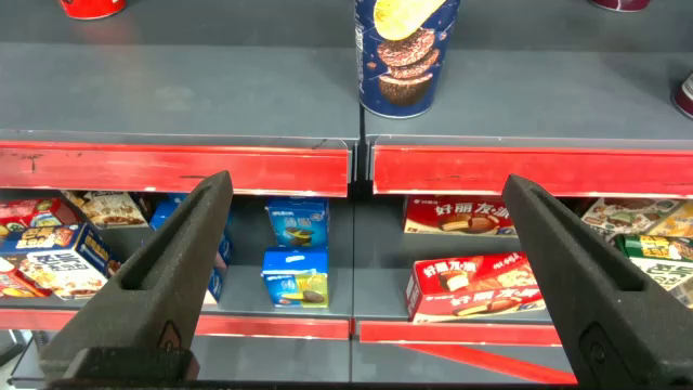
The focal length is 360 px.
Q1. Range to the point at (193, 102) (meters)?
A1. 0.303 meters.

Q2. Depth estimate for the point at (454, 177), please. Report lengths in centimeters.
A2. 29.1 centimeters.

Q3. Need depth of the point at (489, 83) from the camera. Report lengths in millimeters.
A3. 320 millimeters.

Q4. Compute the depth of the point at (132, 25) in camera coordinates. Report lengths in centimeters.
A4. 38.6 centimeters.

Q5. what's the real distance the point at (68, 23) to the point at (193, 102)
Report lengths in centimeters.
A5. 22.4 centimeters.

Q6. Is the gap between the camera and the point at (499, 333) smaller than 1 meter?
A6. Yes.

